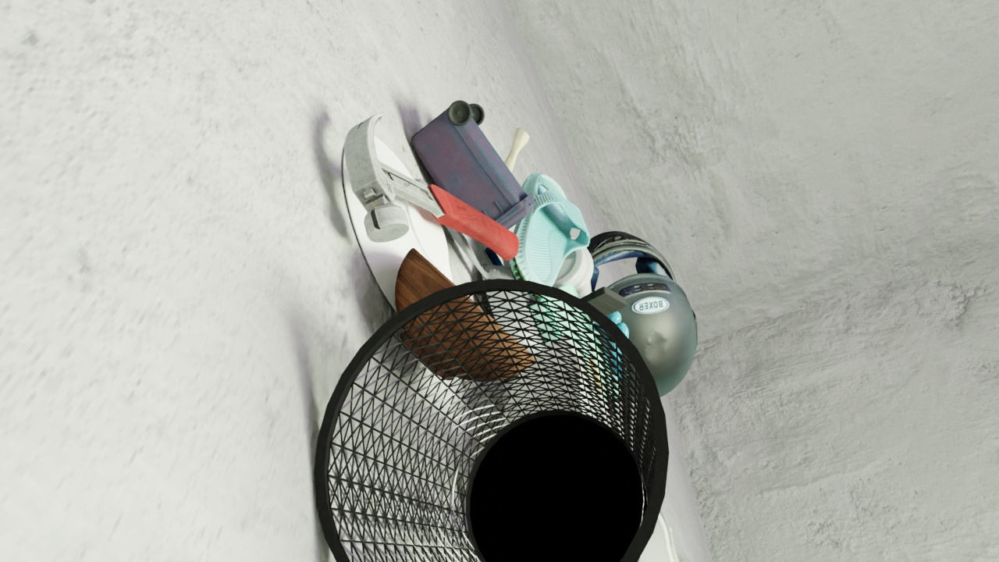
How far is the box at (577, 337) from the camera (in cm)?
101.4
